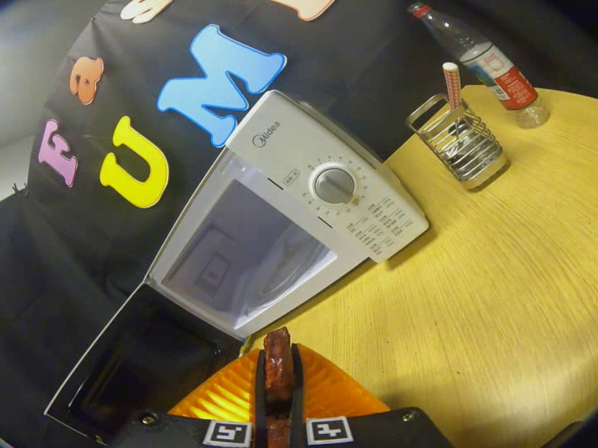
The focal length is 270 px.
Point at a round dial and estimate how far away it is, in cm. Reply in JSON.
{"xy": [335, 183], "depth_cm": 24.4}
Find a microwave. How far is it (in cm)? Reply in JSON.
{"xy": [299, 209], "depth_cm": 28.1}
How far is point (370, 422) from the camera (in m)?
0.06
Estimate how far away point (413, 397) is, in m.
0.16
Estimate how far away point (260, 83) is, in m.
0.56
